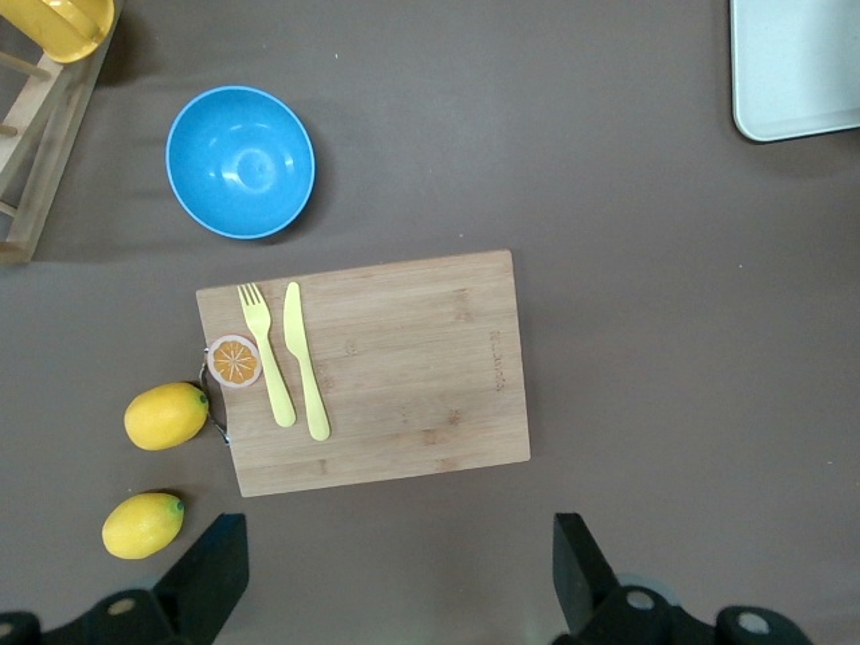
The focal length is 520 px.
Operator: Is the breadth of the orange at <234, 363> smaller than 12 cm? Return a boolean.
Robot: True
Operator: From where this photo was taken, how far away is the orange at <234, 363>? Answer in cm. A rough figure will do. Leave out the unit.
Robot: 55
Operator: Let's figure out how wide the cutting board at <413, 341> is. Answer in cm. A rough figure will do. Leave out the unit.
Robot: 32
